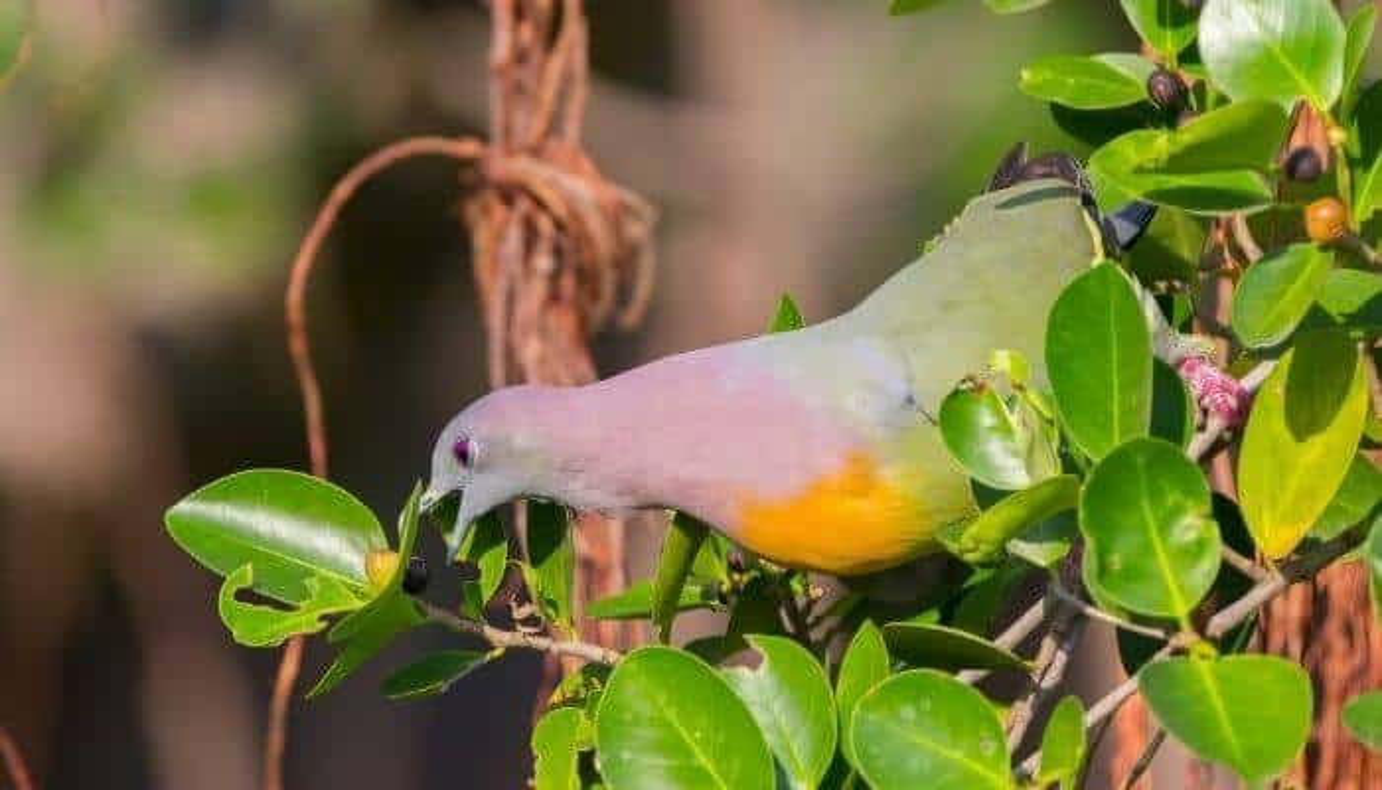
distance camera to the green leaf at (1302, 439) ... 82.4 cm.
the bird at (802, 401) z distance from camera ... 92.5 cm.
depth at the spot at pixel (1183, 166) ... 81.0 cm.
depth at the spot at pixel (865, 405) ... 91.9 cm.
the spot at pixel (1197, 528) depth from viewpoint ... 77.7 cm.
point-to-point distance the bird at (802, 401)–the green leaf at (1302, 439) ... 16.3 cm.
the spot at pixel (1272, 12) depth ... 82.9 cm.
